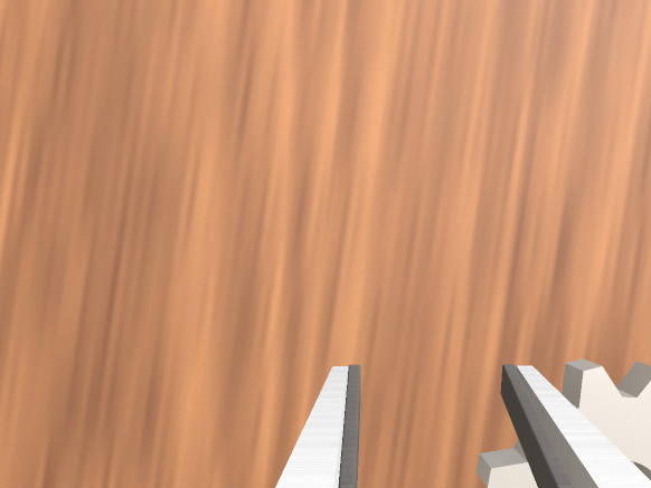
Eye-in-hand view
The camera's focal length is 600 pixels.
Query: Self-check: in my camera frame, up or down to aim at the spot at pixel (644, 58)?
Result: Up.
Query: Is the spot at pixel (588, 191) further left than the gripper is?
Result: No.
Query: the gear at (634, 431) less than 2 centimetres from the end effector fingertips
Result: No.
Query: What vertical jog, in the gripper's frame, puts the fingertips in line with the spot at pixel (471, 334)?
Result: Up: 0.5 centimetres.
